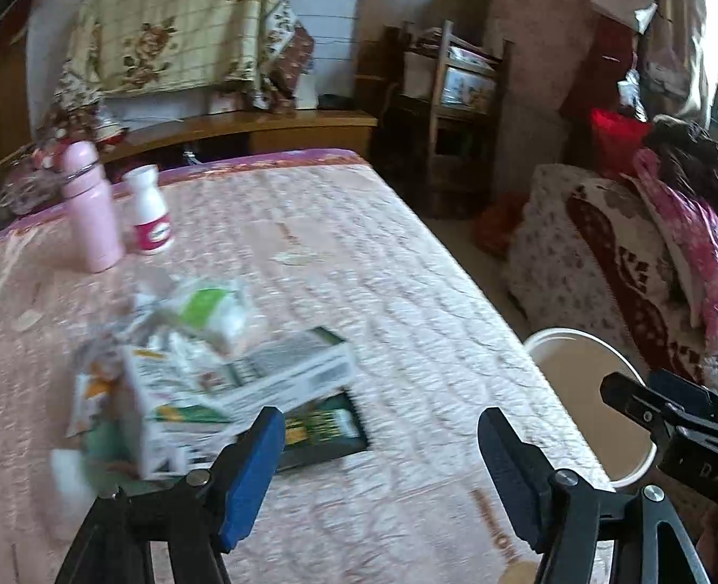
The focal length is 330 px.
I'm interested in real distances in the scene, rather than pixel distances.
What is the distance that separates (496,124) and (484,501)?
155.0 centimetres

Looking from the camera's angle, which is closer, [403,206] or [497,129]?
[403,206]

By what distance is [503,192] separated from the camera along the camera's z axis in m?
1.44

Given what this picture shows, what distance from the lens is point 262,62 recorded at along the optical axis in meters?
1.11

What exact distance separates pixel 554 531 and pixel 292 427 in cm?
16.6

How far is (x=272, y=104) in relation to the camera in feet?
4.17

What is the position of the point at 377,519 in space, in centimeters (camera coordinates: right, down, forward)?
(0.9, 13.8, 16.6)

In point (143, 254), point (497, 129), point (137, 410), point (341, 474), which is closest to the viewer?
point (137, 410)

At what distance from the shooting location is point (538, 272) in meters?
0.87

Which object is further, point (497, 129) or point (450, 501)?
point (497, 129)

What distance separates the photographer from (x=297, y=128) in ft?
4.12

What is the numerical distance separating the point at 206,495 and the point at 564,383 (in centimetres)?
58.7

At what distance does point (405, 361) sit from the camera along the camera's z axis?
0.27m

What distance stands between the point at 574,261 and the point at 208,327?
0.83 m

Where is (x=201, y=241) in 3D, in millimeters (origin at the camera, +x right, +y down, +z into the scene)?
(-202, -69, 386)

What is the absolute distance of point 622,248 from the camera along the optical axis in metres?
0.56

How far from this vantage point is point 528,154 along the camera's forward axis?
1.36 meters

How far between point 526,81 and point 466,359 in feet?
5.18

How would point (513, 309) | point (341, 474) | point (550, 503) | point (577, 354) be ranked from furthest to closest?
point (513, 309) → point (577, 354) → point (341, 474) → point (550, 503)

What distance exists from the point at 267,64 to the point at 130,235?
1.15 meters

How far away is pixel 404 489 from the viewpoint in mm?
183

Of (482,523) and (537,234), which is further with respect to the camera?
(537,234)

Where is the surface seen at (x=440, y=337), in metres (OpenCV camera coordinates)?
(0.075, 0.041, 0.291)
